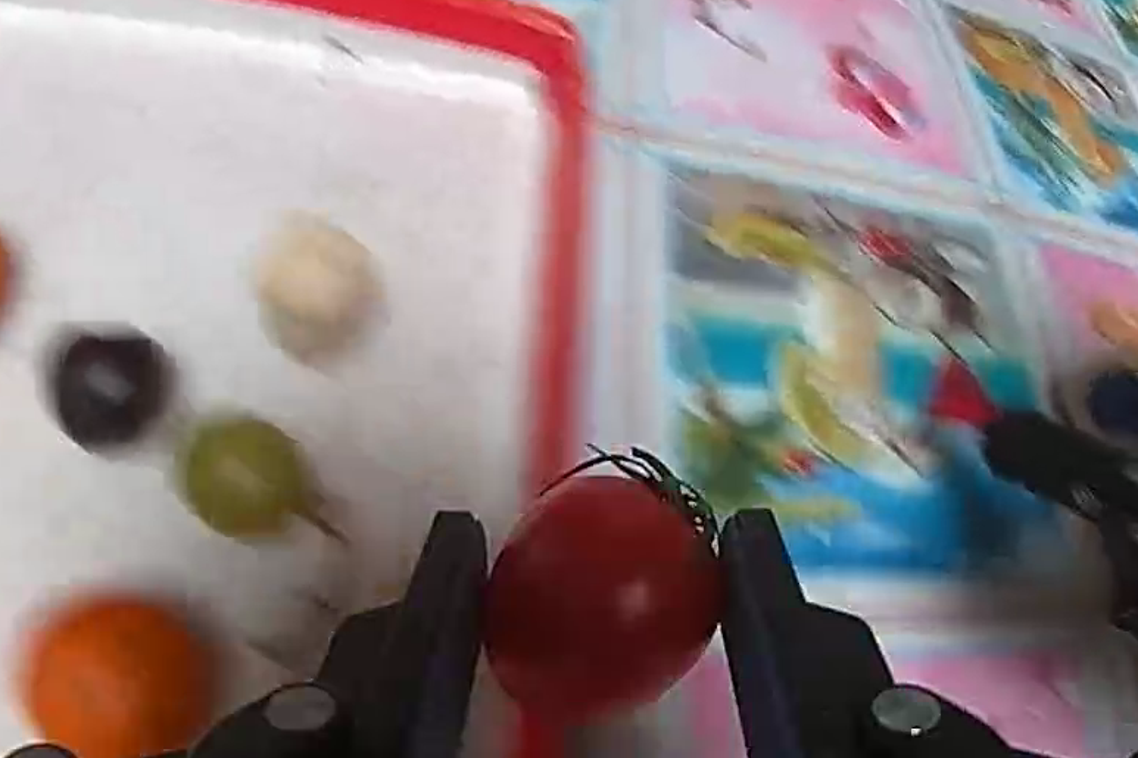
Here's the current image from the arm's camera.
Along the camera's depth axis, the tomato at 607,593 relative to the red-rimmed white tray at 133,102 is closer.
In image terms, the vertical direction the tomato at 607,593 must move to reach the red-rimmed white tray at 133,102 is up.
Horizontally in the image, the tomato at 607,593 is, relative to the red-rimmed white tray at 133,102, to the right.
